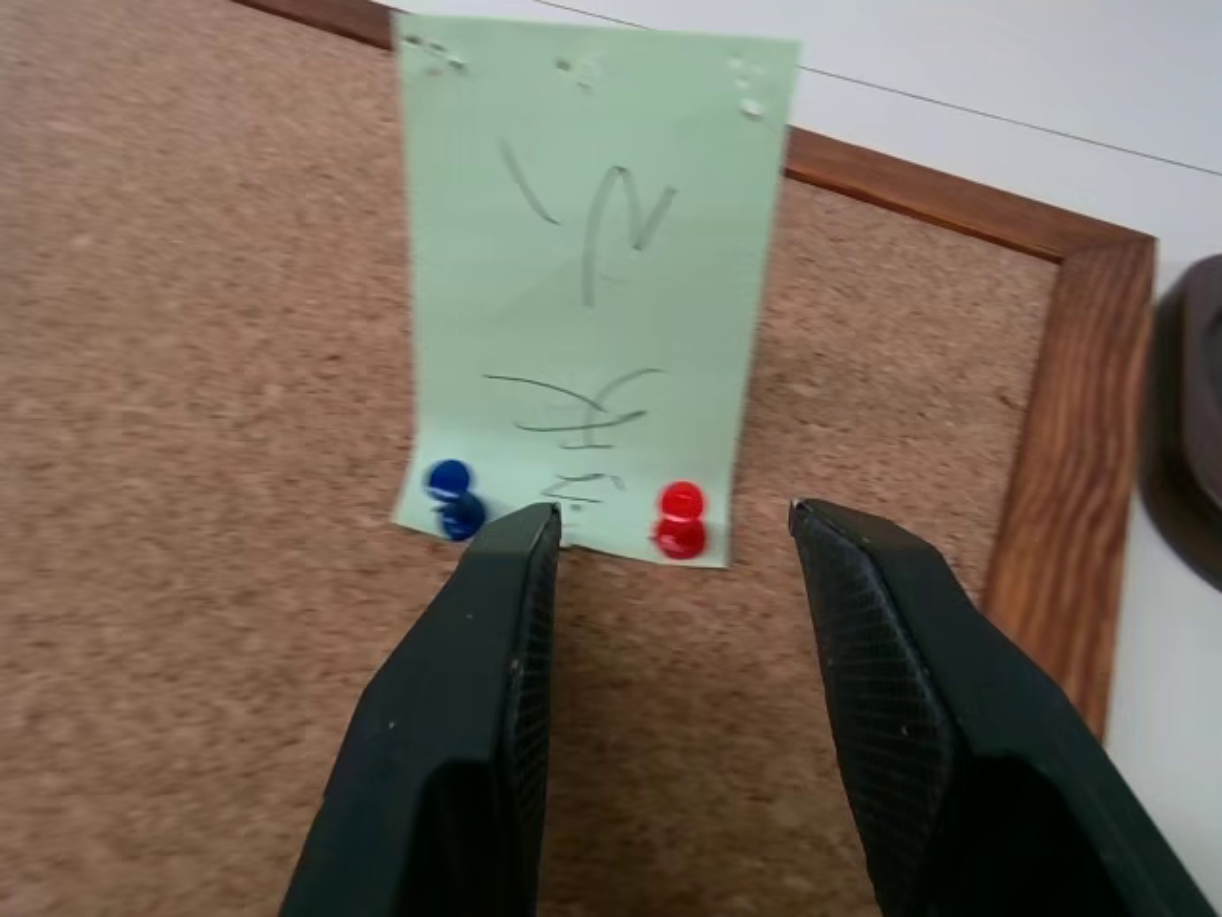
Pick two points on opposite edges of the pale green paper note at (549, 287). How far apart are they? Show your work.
Real size ≈ 4.8 cm
Opposite edges: (413, 278), (757, 303)
Size in the image = √((757 - 413)² + (303 - 278)²) = 345 px
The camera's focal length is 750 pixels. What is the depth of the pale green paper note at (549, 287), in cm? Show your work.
Distance = focal length × real size / size in the image = 750 × 4.8 / 345 = 10.4 cm
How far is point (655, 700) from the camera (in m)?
0.099
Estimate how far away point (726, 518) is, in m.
0.115
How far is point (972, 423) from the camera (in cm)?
13.0
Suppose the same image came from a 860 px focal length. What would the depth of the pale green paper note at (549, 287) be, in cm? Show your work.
Distance = focal length × real size / size in the image = 860 × 4.8 / 345 = 12.0 cm
